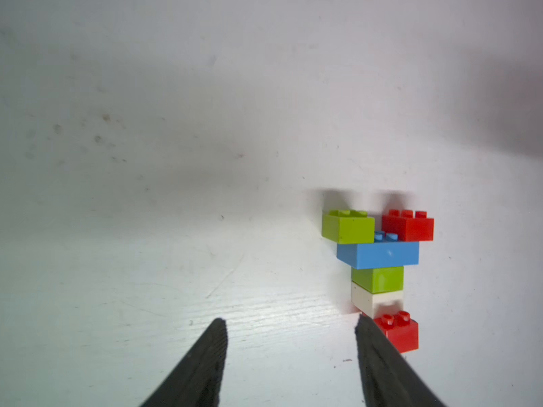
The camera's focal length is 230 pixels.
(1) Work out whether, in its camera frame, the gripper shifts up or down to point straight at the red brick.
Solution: Down
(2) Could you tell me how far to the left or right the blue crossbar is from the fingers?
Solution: 65 millimeters to the right
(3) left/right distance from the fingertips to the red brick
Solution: 85 millimeters to the right
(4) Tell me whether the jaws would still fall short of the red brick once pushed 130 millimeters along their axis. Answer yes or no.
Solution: No
